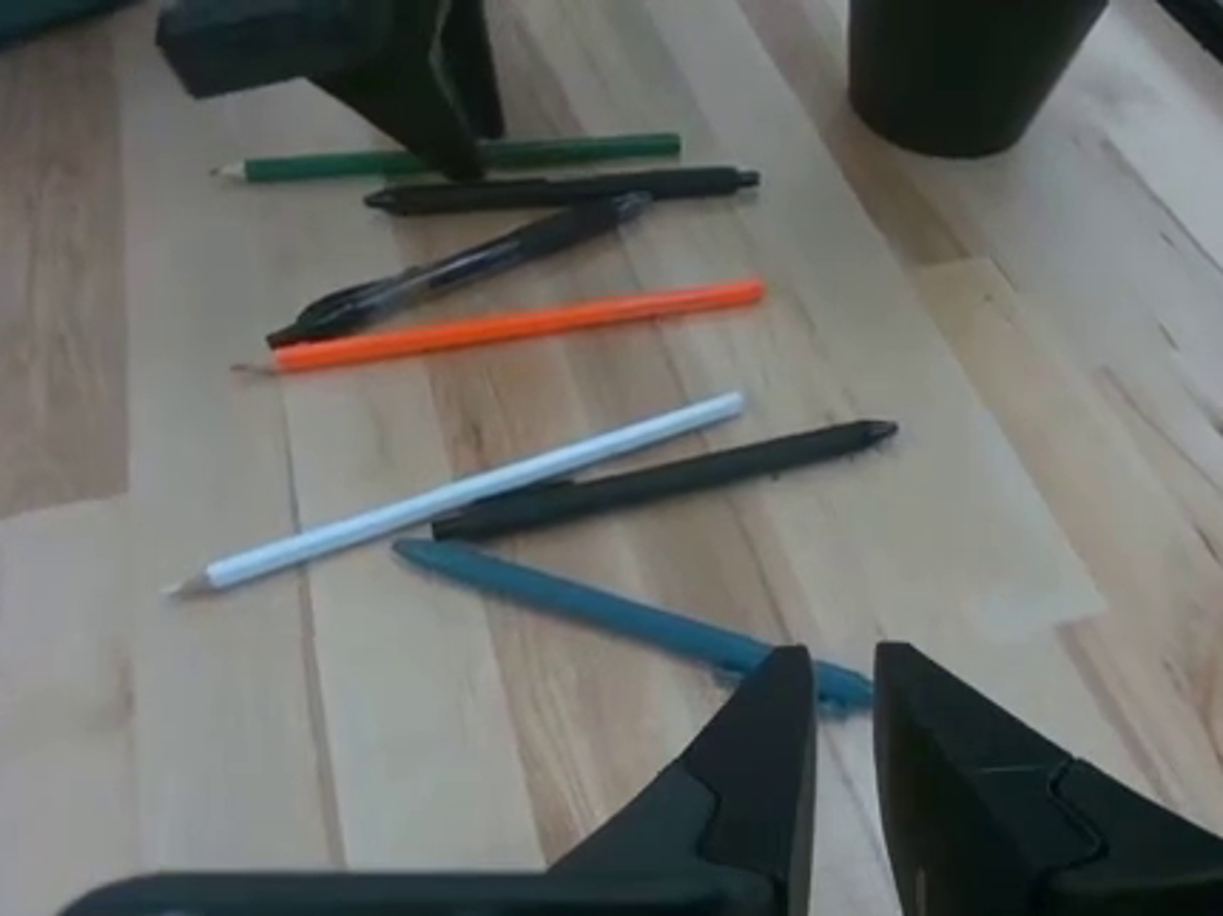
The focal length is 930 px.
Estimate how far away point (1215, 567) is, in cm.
29.2
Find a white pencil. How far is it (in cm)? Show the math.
Location: (453, 496)
Edge pixels: (168, 591), (744, 403)
Size in the image = √((744 - 168)² + (591 - 403)²) = 606 px
True size ≈ 17.4 cm
Depth = focal length × true size / size in the image = 930 × 17.4 / 606 = 26.7 cm
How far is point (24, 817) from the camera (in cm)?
21.3
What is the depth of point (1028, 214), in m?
0.378
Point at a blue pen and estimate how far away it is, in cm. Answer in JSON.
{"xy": [595, 610], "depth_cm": 25.3}
